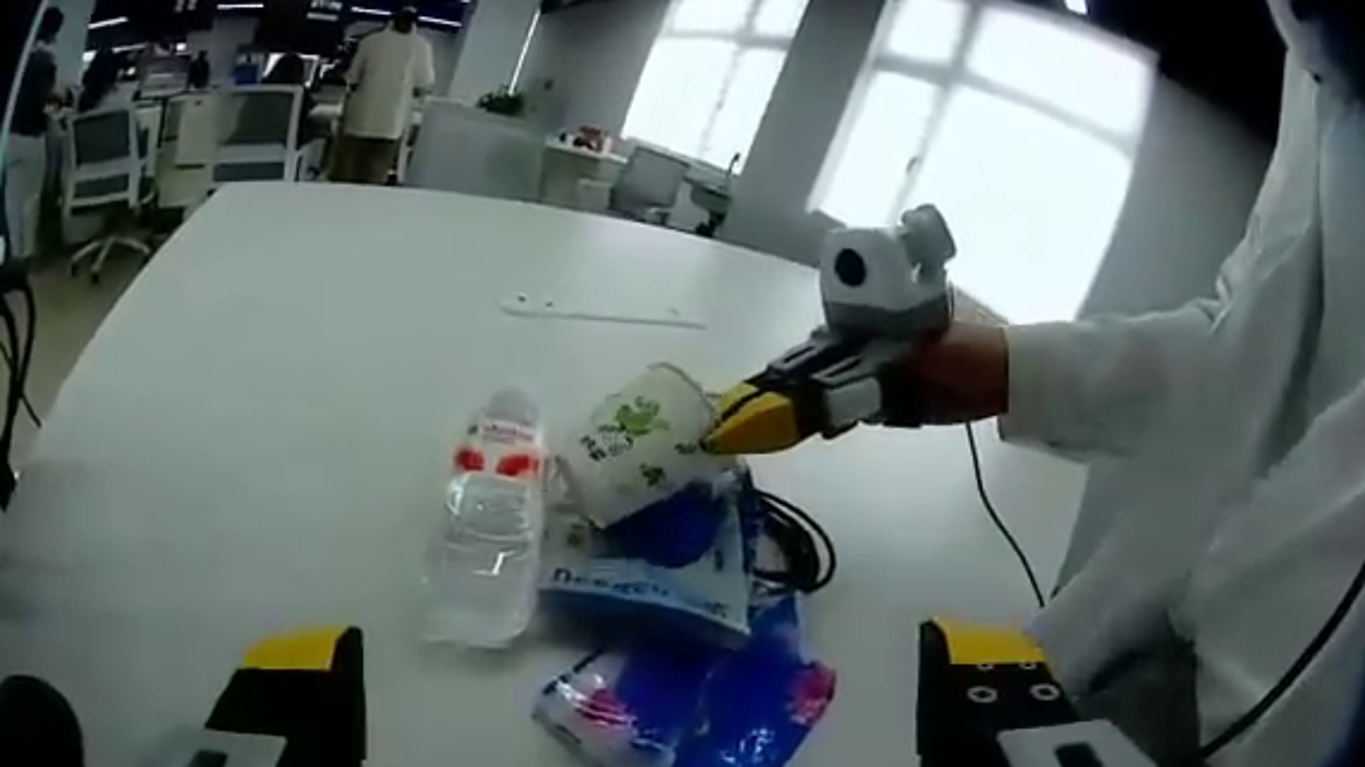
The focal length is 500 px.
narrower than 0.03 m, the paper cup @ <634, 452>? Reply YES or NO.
NO

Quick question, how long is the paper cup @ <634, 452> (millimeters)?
At its longest, the paper cup @ <634, 452> measures roughly 86 mm.

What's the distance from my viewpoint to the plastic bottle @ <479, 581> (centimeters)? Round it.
The range from the camera to the plastic bottle @ <479, 581> is 20 cm.

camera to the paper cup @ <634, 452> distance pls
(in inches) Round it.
The paper cup @ <634, 452> lies at roughly 10 in from the camera.

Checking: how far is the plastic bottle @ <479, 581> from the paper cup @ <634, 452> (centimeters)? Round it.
The 3D distance between the plastic bottle @ <479, 581> and the paper cup @ <634, 452> comes to 10 cm.

